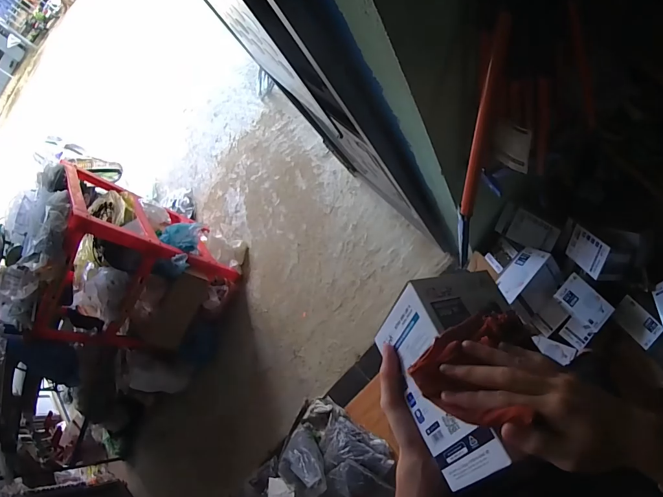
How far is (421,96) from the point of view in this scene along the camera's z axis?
0.496 meters

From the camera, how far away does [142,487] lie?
1.806 metres

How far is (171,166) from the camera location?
7.311ft

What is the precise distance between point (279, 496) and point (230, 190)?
1387 mm

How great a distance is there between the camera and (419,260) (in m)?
1.474

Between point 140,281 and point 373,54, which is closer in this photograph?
point 373,54

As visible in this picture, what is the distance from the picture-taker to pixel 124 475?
6.230ft

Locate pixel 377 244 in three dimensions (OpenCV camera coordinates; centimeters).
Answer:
(18.2, -1.5, 158.7)

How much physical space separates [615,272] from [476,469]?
85.6 cm

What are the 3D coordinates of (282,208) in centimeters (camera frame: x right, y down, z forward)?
(-22.7, -17.9, 180.2)

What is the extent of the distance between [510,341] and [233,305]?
153.6 centimetres

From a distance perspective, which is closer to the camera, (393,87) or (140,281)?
(393,87)

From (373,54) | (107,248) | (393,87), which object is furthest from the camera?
(107,248)

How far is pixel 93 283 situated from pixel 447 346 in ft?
4.276

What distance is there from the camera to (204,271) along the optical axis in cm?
160.9

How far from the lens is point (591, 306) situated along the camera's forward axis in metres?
0.835

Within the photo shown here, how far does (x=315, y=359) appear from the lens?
1570mm

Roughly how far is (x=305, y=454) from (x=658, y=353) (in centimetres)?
118.6

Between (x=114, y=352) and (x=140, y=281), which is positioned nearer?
(x=140, y=281)

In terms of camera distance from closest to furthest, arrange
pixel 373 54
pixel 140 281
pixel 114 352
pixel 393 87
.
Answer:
pixel 373 54, pixel 393 87, pixel 140 281, pixel 114 352

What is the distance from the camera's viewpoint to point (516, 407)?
0.235 metres

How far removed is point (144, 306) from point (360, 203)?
1.047 metres

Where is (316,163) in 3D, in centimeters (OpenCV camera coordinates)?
(-8.1, -38.9, 180.9)
